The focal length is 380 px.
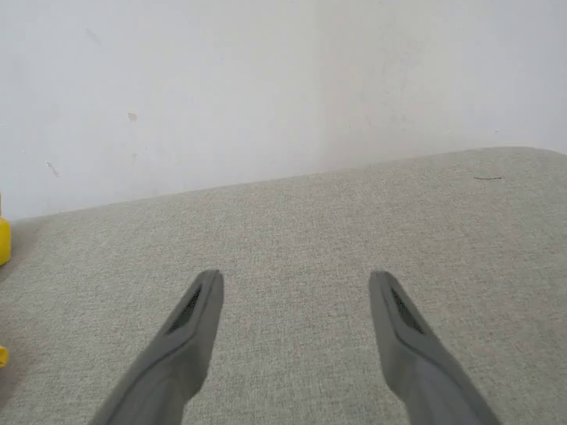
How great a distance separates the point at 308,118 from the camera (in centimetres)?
44.4

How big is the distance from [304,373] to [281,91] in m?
0.331

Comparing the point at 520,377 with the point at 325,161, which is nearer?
the point at 520,377

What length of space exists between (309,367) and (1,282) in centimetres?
22.5

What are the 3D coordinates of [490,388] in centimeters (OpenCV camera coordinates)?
(8.5, 7.3, 15.0)

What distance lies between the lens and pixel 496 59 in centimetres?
40.9

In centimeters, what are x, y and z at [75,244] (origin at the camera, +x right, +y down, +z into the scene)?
(-15.8, 2.4, 29.4)

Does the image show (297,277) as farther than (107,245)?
No

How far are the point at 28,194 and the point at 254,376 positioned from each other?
18.11 inches

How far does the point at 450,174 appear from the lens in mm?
314

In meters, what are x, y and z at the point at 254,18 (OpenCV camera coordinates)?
(-0.029, -0.191, 0.386)

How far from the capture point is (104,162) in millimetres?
470

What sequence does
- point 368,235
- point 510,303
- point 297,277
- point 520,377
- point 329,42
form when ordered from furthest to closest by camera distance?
point 329,42
point 368,235
point 297,277
point 510,303
point 520,377

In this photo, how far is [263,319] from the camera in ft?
0.641

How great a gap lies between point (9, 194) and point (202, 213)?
1.113 ft

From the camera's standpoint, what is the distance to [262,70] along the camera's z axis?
1.358ft

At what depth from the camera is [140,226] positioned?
307mm

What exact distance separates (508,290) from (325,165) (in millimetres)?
306

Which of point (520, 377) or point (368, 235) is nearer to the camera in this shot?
point (520, 377)

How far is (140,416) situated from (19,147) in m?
0.498

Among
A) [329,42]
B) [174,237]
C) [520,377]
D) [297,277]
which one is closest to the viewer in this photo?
[520,377]

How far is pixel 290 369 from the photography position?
0.169 m

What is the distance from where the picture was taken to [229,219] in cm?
29.1
